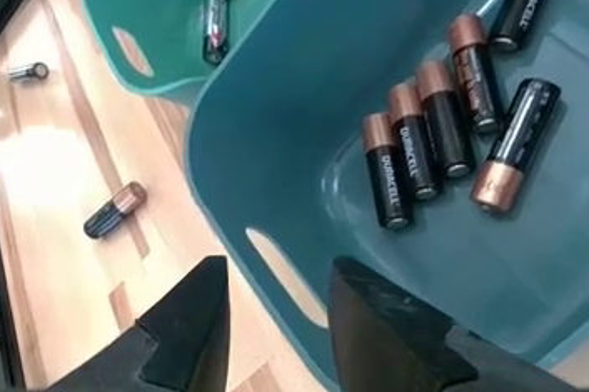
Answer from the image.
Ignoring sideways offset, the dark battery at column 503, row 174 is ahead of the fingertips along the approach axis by 86 mm.
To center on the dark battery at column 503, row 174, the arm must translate right.
